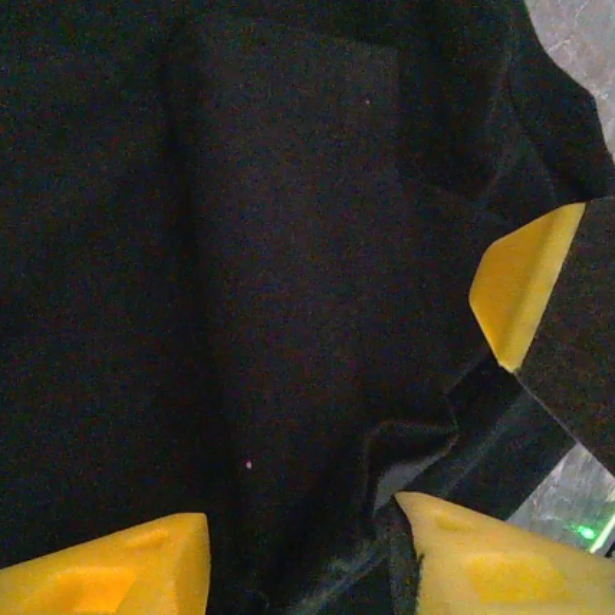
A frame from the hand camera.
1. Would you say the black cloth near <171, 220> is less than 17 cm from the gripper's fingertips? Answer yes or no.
Yes.
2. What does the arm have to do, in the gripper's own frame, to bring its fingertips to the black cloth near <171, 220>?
3.0 cm left / 3.4 cm up / 6.0 cm forward.
